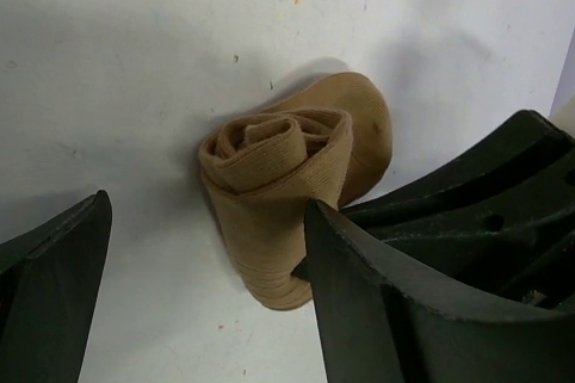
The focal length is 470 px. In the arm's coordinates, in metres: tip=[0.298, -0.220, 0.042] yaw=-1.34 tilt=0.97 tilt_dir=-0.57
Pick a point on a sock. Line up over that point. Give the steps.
Sock: at (320, 143)
Where the gripper would land: (145, 183)
Error right in the picture ≈ 0.047 m
Error up in the picture ≈ 0.015 m
Picture right, in the arm's axes = (cos(yaw), sin(yaw)) = (cos(-1.34), sin(-1.34)) = (0.229, -0.973)
Picture up, in the arm's axes = (-sin(yaw), cos(yaw)) = (0.973, 0.229)
Move = error right × picture right + error up × picture up = 0.047 × (0.229, -0.973) + 0.015 × (0.973, 0.229) = (0.025, -0.042) m
Goal = tip + move = (0.298, -0.220) + (0.025, -0.042) = (0.323, -0.262) m
Length of the move = √(0.025² + (-0.042)²) = 0.049 m
Already lined up (within 0.02 m)? 0.049 ≥ 0.02, so no
